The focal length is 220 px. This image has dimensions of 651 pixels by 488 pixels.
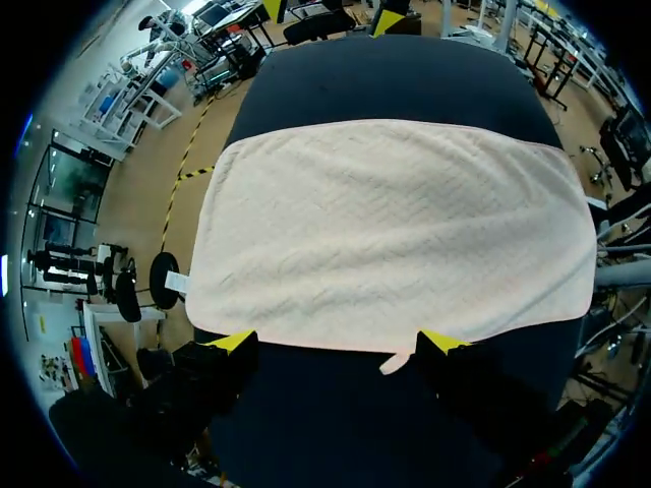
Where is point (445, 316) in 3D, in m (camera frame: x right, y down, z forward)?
(0.131, 0.077, 0.223)

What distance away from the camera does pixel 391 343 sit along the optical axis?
0.753 feet

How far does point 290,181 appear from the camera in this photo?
0.961ft

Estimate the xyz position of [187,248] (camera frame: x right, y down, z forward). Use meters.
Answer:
(-1.025, -0.020, 1.267)

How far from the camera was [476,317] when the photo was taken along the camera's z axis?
8.41 inches

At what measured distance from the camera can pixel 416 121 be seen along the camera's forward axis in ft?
0.866

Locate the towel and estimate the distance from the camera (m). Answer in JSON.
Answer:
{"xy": [392, 229], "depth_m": 0.251}

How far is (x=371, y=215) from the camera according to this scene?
259 mm

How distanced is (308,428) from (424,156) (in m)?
0.423

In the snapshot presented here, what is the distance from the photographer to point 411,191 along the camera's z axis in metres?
0.252

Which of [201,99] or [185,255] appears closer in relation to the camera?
[185,255]

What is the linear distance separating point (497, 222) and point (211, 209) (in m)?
0.436

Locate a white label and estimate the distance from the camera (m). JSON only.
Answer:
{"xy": [175, 281], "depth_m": 0.295}

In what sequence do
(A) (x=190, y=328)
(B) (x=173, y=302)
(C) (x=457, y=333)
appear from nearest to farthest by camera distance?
(C) (x=457, y=333) → (B) (x=173, y=302) → (A) (x=190, y=328)

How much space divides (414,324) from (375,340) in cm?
4.9

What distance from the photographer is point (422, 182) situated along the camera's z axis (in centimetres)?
25.0

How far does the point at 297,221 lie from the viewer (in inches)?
11.04

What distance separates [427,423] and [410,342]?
138 mm

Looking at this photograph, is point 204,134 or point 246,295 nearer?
point 246,295
